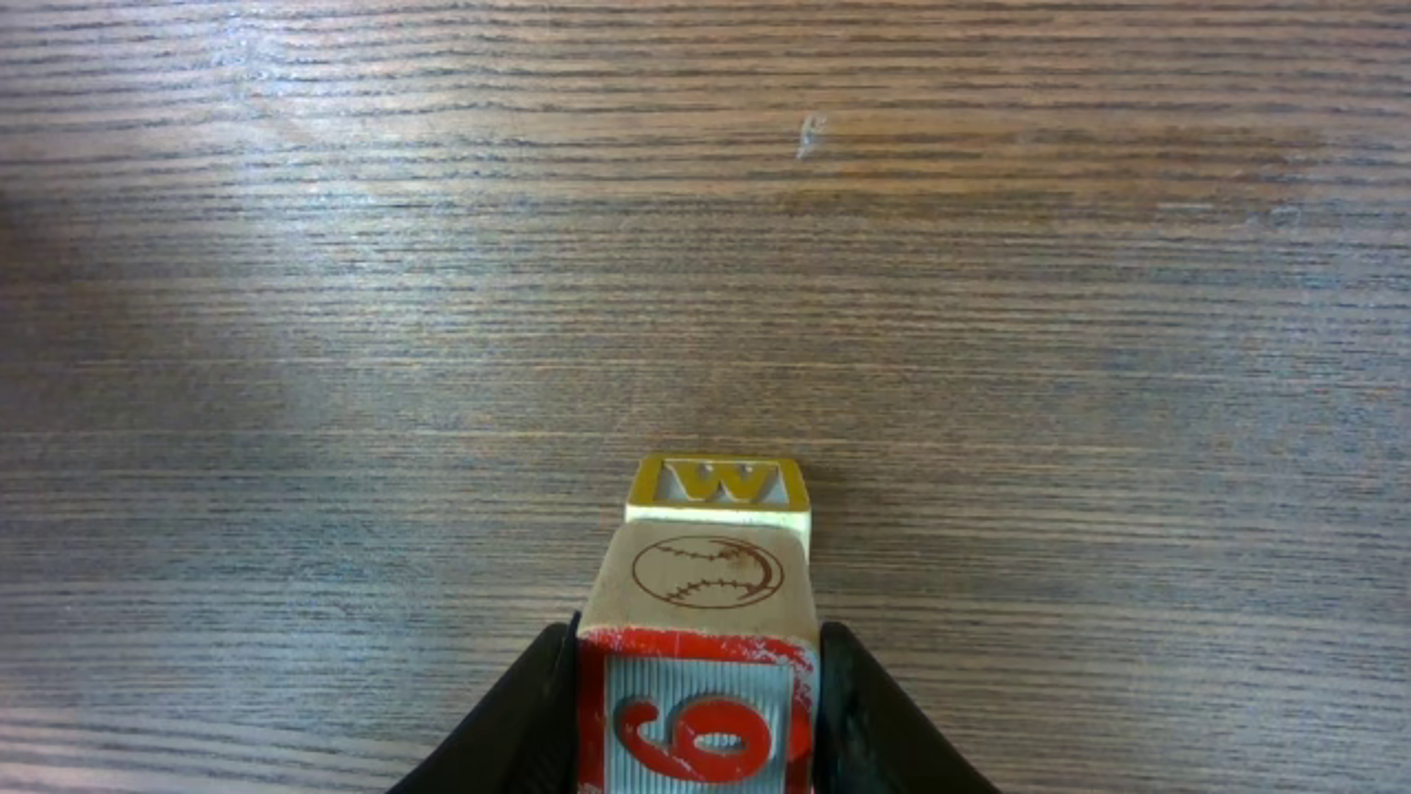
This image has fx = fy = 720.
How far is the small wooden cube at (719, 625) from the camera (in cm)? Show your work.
Actual span ≈ 2.9 cm
Opposite edges: (580, 625), (816, 625)
Apparent span = 816 - 580 = 236 px
Distance from the camera = focal length · actual span / apparent span = 720 · 2.9 / 236 = 8.8 cm
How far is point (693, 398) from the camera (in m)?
0.141
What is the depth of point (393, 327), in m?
0.142
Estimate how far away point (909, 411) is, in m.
0.139
